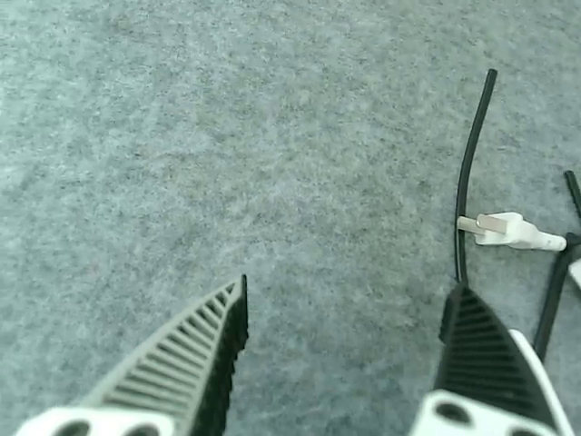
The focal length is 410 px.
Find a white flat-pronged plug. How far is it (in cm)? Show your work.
Location: (508, 232)
Edge pixels: (510, 246), (513, 213)
Size in pixels = √((513 - 510)² + (246 - 213)²) = 33 px
Actual size ≈ 1.6 cm
Distance from the camera = focal length × actual size / size in pixels = 410 × 1.6 / 33 = 19.9 cm
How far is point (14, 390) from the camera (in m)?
0.14
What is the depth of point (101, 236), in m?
0.17
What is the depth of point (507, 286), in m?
0.20
